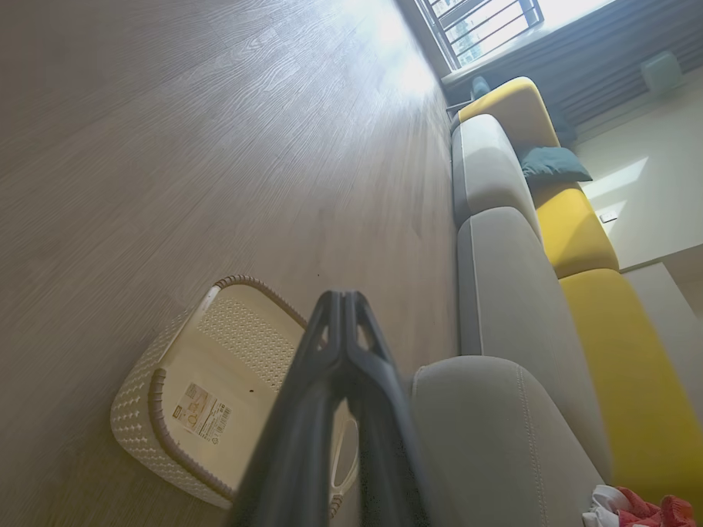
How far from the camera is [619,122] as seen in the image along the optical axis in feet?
9.46

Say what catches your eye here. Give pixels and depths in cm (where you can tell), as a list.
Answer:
- grey seat (502, 452): 60.7 cm
- basket (170, 421)
- dark green pillow (553, 165): 235.5 cm

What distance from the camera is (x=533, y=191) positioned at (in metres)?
2.39

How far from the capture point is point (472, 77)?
10.001 feet

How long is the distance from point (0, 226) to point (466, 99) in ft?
10.91

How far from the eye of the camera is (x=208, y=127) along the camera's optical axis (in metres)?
0.73

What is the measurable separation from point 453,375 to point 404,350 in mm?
303

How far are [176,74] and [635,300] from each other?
196.2 cm

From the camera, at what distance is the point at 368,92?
155.9 centimetres

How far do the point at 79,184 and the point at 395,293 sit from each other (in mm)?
833

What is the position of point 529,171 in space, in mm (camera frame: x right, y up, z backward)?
(1122, 586, -2348)

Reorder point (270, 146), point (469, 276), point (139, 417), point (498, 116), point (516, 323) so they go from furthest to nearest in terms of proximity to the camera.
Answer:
point (498, 116)
point (469, 276)
point (516, 323)
point (270, 146)
point (139, 417)

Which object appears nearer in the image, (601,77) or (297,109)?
(297,109)

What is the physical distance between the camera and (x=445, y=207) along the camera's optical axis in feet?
6.19

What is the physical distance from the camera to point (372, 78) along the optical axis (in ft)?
5.54

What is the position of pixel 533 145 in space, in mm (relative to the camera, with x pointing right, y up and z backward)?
(1259, 822, -2559)

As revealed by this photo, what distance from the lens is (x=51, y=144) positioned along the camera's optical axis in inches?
18.97

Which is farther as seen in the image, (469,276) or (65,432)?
(469,276)
